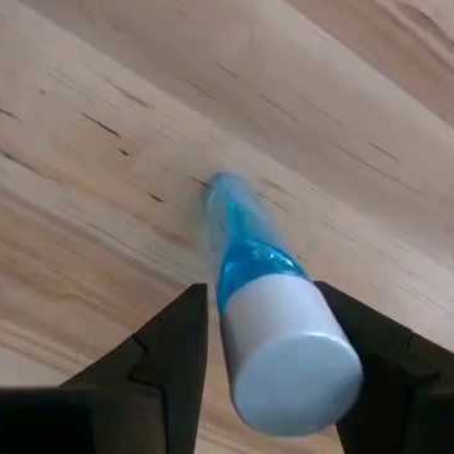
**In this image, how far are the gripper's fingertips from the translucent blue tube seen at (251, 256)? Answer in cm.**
2.4 cm

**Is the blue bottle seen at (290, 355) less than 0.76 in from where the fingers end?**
no

